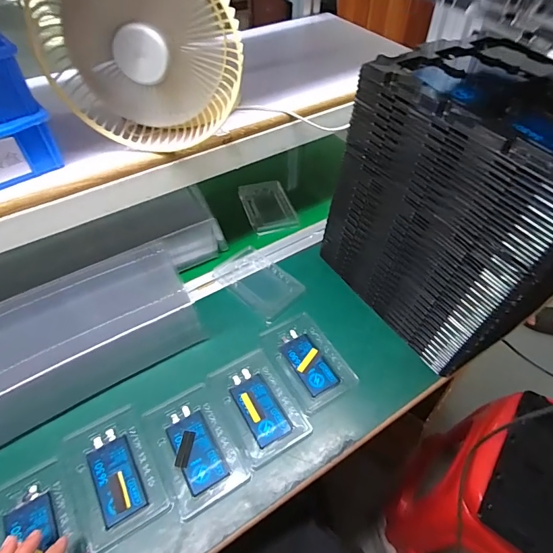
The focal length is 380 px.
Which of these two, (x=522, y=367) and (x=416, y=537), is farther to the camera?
(x=522, y=367)

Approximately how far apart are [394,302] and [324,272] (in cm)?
12.9

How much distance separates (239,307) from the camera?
1.867 feet

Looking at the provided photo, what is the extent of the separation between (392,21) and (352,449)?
7.965 ft

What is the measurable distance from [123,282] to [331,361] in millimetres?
300

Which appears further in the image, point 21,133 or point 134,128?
point 134,128

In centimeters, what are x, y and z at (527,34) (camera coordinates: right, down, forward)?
(18.7, -18.1, 28.4)

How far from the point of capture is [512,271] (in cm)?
36.6

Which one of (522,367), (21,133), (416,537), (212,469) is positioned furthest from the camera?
(522,367)

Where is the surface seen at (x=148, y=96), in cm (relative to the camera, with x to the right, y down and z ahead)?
(-14.6, -20.7, 43.5)

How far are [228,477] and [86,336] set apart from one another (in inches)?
8.93

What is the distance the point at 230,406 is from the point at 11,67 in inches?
16.36

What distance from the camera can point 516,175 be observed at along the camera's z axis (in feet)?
1.060

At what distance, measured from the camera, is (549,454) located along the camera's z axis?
0.690 m

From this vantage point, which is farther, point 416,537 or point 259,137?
point 416,537

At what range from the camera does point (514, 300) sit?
0.385 metres

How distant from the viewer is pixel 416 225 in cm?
44.4

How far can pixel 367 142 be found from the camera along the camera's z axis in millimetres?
456

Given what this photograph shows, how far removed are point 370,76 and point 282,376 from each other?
37.3cm

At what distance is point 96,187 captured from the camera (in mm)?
418

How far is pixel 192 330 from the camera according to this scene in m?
0.529

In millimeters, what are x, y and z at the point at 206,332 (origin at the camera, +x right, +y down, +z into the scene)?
(-99, 78, 536)

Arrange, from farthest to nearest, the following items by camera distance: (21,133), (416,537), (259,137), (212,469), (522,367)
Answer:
1. (522,367)
2. (416,537)
3. (259,137)
4. (212,469)
5. (21,133)
